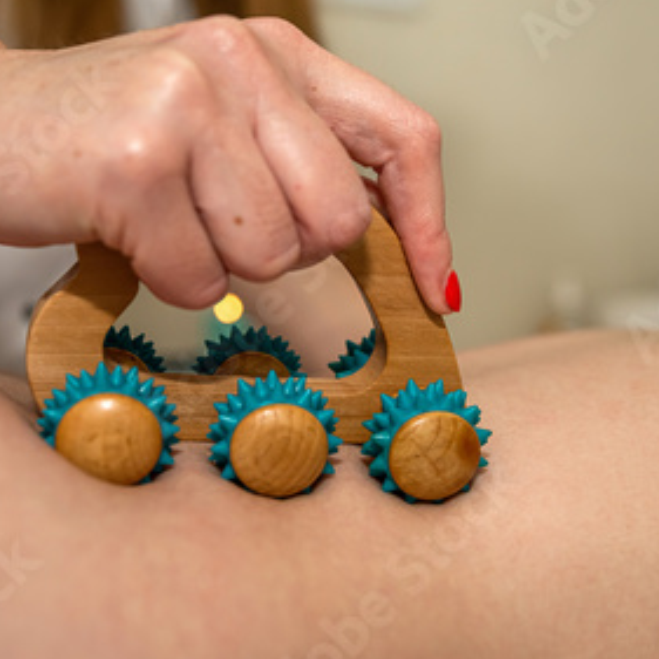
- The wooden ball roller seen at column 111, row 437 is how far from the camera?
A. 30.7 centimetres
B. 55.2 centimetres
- A. 30.7 centimetres
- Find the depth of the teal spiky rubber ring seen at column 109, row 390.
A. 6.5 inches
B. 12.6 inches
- B. 12.6 inches
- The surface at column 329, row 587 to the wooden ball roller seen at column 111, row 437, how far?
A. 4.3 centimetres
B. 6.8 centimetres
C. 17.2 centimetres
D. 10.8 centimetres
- B. 6.8 centimetres
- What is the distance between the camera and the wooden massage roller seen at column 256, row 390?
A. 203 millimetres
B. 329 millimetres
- B. 329 millimetres
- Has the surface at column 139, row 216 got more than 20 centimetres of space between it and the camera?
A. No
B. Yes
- B. Yes
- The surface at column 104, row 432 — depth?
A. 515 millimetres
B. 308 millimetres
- B. 308 millimetres
